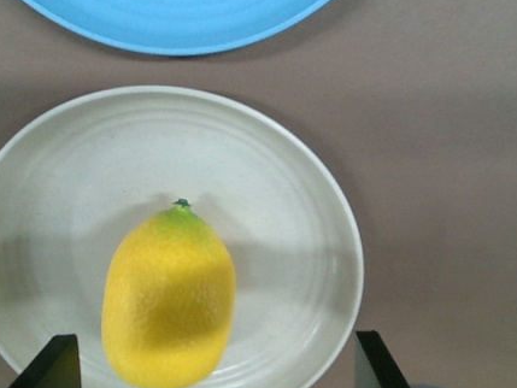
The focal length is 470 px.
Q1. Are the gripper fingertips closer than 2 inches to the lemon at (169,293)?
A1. yes

